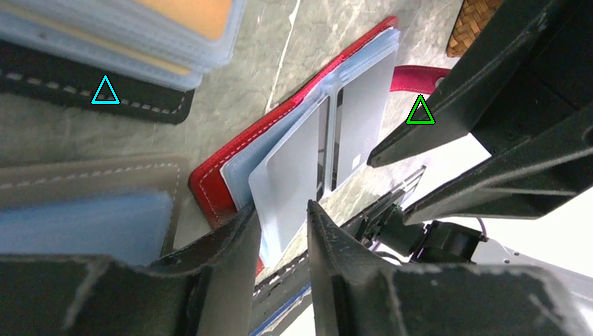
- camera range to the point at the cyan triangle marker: 6.7 cm
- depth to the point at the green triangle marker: 15.8 cm
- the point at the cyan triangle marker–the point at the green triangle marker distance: 14.2 cm
